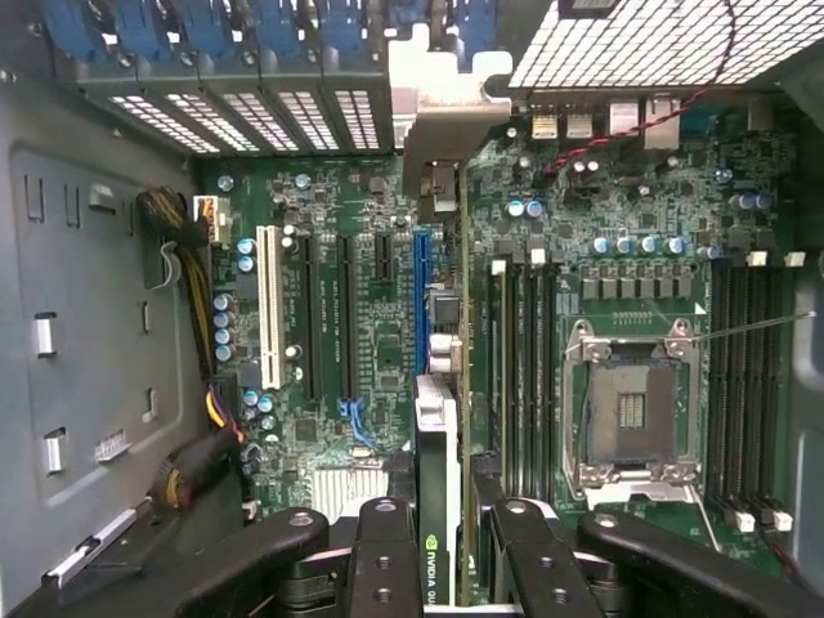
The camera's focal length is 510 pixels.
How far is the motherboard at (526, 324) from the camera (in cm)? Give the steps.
Real size ~ 31.8 cm
Endpoints: (215, 303), (788, 343)
Size in the image = sqrt((788 - 215)**2 + (343 - 303)**2) = 574 px
Distance = focal length * real size / size in the image = 510 * 31.8 / 574 = 28.3 cm
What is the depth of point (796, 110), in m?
0.261
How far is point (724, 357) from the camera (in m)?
0.279
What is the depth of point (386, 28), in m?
0.163
